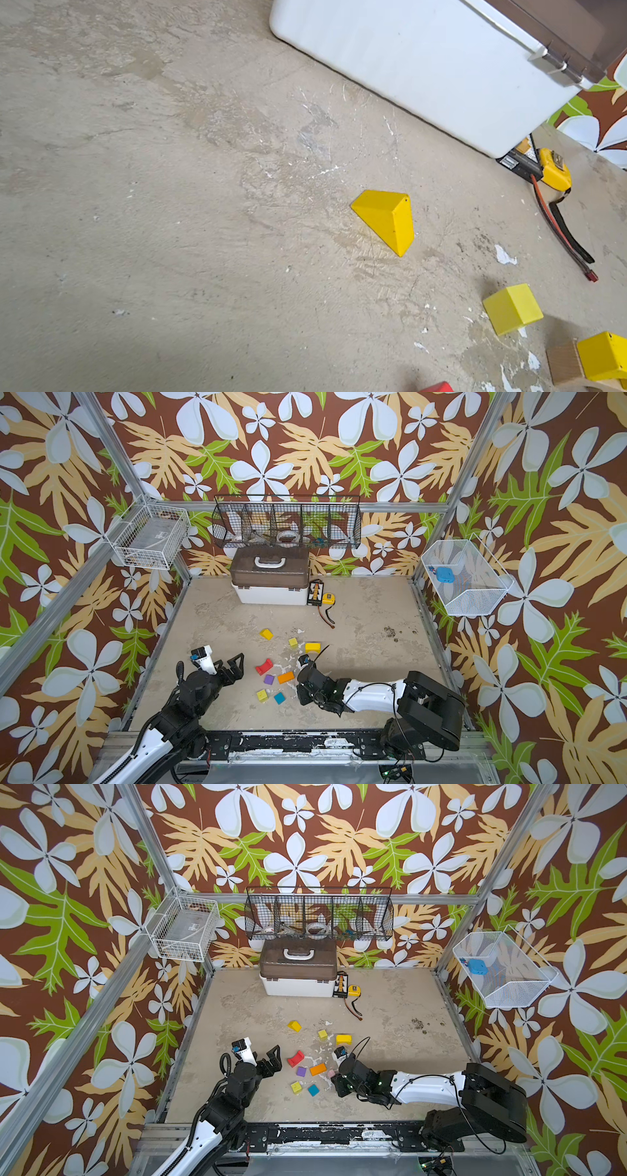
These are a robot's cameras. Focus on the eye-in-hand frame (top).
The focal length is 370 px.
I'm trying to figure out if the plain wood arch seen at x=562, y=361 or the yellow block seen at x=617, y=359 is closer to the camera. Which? the yellow block
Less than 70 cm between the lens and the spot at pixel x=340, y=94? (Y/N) Y
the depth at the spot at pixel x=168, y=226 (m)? It's roughly 0.236 m from the lens.
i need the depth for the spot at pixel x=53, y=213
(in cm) The spot at pixel x=53, y=213 sits about 21.7 cm away.
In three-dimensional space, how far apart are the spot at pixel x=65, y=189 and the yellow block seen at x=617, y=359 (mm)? Looks like 382 mm.
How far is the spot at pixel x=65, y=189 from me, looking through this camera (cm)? Estimated at 22.6 cm.
